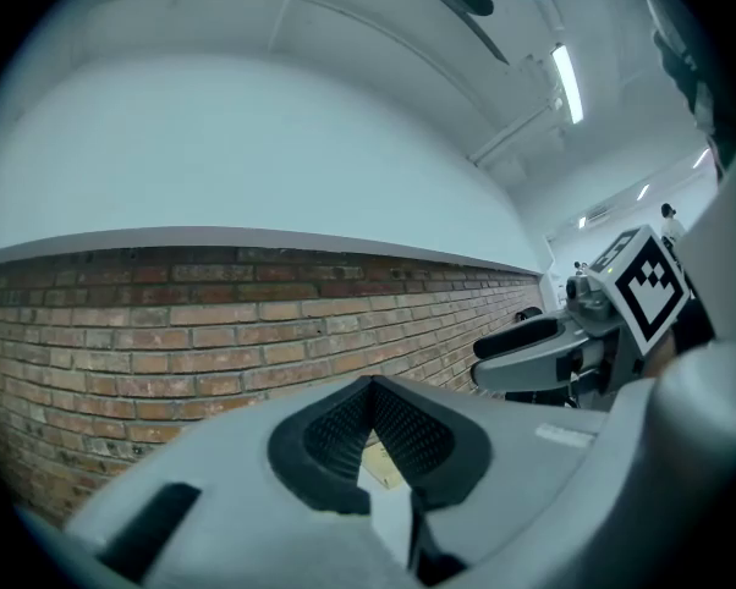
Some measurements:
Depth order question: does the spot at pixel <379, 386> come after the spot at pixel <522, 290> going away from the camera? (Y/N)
N
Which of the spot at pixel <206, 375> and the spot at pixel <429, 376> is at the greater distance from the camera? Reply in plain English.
the spot at pixel <429, 376>
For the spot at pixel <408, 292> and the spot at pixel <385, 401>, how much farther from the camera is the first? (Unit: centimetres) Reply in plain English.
66.1cm.
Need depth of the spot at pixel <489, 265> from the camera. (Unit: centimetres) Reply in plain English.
That's 112.4cm.
